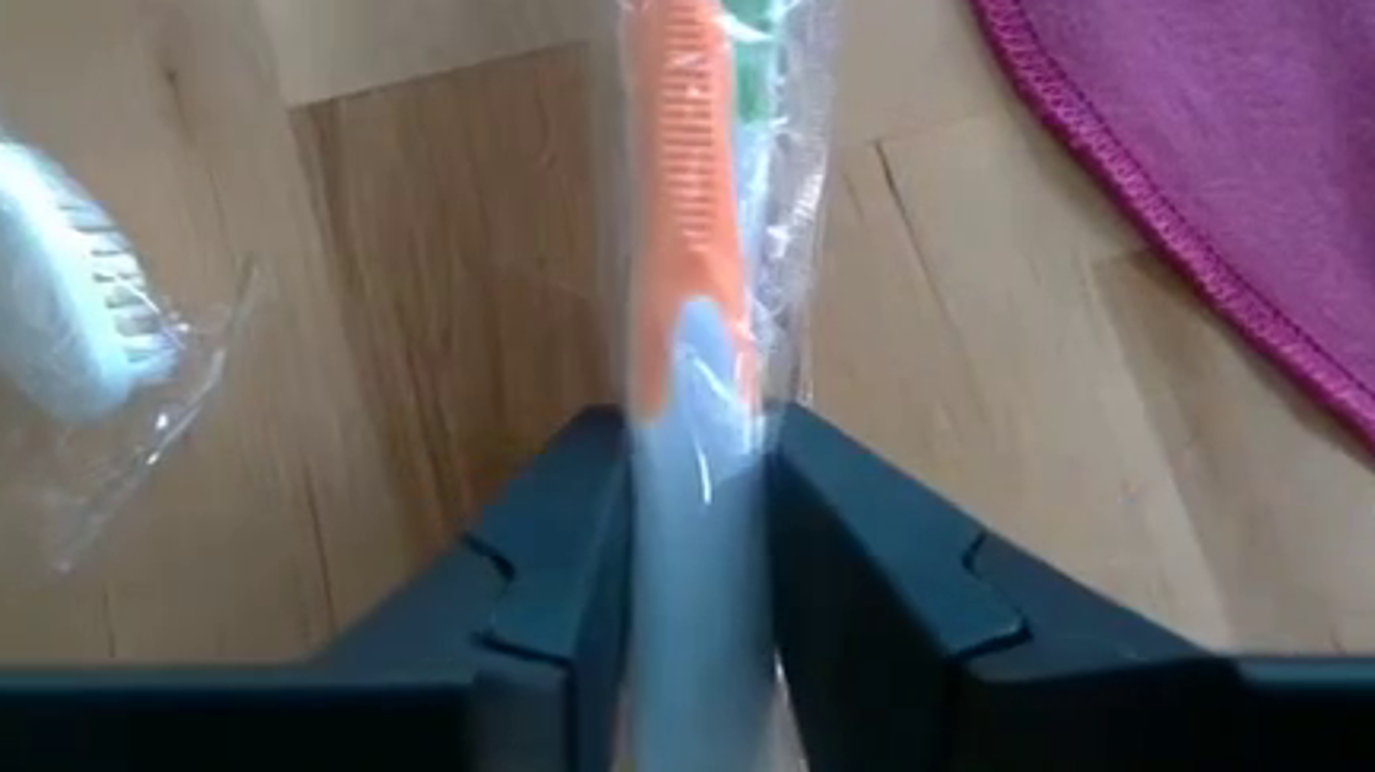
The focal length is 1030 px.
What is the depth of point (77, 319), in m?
0.096
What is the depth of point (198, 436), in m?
0.106
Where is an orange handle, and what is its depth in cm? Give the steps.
Location: (681, 46)
Opposite edges: (637, 154), (732, 153)
Size in pixels = √((732 − 637)² + (154 − 153)²) = 95 px
True size ≈ 1.0 cm
Depth = focal length × true size / size in pixels = 1030 × 1.0 / 95 = 10.8 cm
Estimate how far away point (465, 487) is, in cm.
10.9
